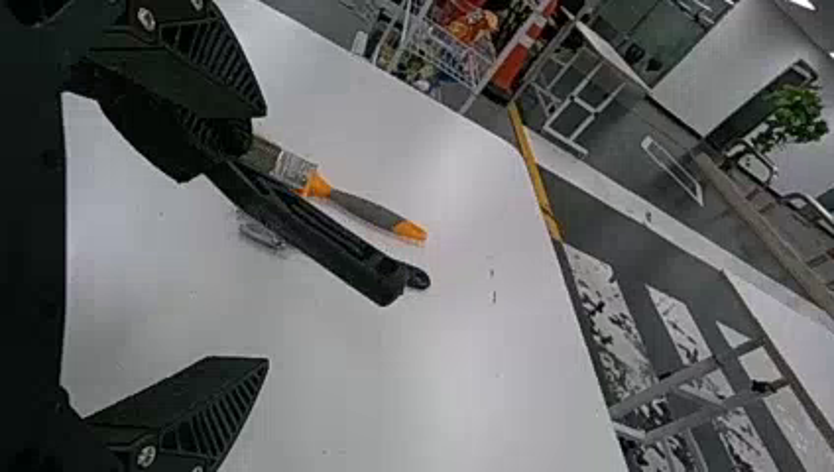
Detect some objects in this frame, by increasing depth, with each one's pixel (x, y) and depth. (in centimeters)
white metal rack: [473, 65]; 134.5 cm
green potted plant: [797, 117]; 597.9 cm

